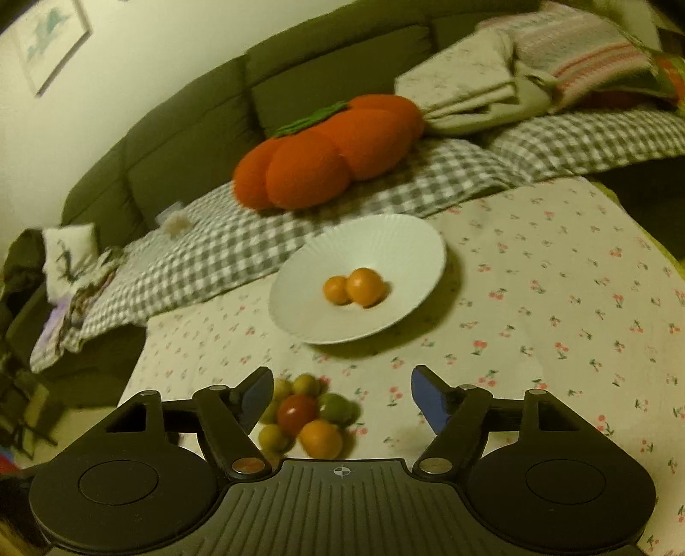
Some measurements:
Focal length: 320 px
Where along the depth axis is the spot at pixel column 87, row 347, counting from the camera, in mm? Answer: 674 mm
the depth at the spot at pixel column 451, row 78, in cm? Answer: 52.2 cm
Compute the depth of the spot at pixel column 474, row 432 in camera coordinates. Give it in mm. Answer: 69 mm
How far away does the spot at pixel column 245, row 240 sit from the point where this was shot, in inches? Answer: 20.2 in
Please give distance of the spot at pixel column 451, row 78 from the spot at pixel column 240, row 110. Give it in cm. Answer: 65.6 cm
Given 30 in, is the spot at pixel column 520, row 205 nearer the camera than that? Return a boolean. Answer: true
